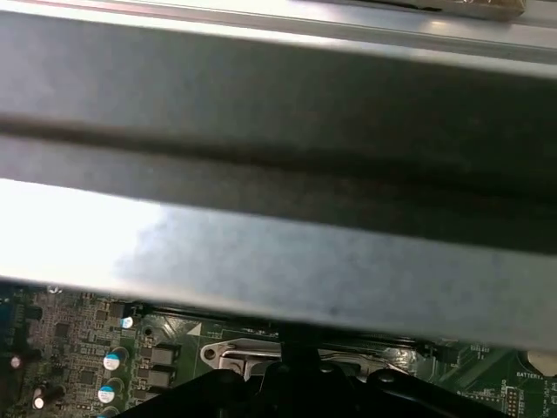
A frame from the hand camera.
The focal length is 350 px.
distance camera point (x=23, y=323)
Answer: 17.2 cm
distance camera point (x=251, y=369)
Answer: 16.3 cm
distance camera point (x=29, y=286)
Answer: 17.3 cm
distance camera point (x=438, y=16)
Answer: 20.6 cm
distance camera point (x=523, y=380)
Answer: 16.8 cm
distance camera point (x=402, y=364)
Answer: 16.7 cm
